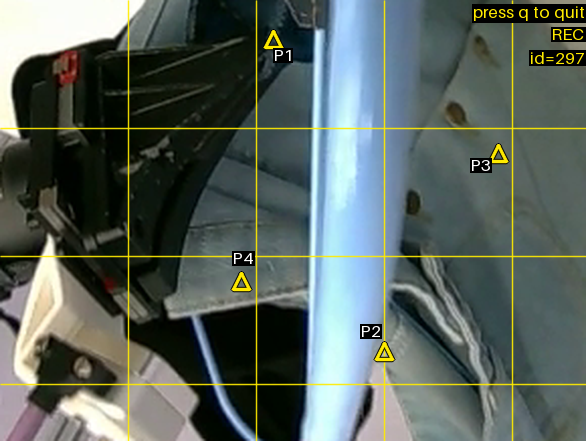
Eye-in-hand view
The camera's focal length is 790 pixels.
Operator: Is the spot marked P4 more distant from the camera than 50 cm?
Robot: Nope.
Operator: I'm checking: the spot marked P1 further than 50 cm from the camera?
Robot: Nope.
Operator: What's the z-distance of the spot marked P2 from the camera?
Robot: 45.4 cm.
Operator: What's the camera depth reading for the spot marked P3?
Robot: 53.1 cm.
